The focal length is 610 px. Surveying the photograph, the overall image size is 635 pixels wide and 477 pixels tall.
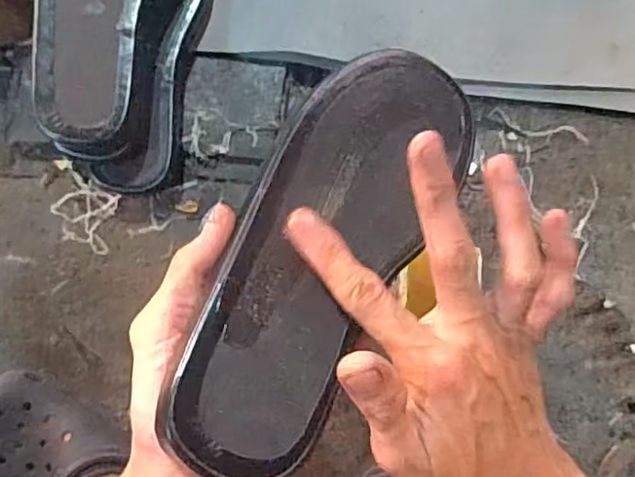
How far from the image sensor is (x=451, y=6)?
57.6 centimetres

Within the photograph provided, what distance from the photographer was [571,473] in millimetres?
299

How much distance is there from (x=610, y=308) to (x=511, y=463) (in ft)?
1.076

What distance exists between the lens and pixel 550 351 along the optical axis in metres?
0.563

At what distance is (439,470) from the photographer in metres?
0.277

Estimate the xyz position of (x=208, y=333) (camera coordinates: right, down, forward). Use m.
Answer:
(-0.046, 0.041, 0.258)

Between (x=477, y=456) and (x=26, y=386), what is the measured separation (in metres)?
0.391

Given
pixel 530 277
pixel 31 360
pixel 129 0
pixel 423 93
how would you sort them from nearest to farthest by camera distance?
pixel 530 277
pixel 423 93
pixel 129 0
pixel 31 360

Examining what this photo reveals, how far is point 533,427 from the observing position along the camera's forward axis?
296 mm

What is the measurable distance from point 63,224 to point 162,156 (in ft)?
0.377

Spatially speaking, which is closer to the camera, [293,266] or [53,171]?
[293,266]

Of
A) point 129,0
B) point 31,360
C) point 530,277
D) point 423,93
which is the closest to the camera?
point 530,277

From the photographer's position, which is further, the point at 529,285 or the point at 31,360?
the point at 31,360

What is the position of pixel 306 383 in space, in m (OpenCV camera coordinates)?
(-0.005, 0.067, 0.275)

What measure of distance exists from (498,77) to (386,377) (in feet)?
1.337

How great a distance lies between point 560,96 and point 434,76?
0.911 ft

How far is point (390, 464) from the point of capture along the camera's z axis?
27.5 centimetres

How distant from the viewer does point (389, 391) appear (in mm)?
255

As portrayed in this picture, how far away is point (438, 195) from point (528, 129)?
376 mm

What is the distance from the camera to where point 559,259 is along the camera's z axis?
11.27 inches

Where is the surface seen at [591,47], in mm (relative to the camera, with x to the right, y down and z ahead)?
(261, -180, 590)

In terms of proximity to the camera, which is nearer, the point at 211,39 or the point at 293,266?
the point at 293,266

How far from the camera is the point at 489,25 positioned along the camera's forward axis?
58.2 centimetres
